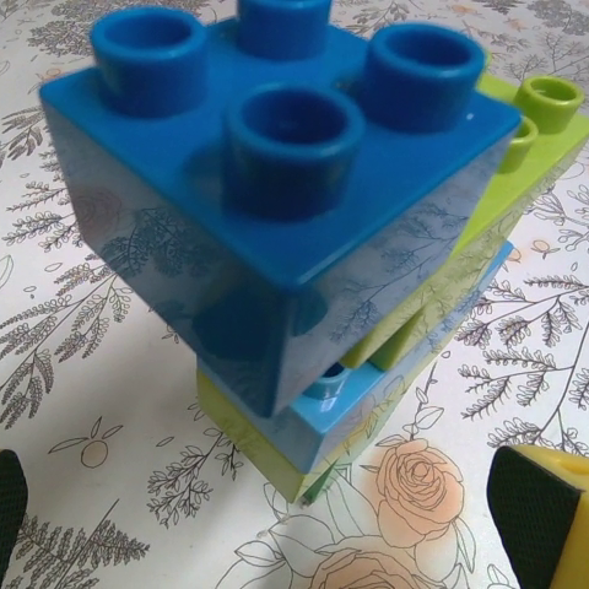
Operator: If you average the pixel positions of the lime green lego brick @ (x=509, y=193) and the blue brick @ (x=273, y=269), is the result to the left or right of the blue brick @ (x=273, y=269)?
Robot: right
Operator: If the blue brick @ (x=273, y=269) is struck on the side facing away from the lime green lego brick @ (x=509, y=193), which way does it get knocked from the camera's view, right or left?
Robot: right
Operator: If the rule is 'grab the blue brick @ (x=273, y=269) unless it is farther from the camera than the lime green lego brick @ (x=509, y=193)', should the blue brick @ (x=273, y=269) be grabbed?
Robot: yes
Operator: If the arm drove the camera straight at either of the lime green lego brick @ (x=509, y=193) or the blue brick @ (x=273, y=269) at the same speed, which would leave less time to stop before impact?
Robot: the blue brick
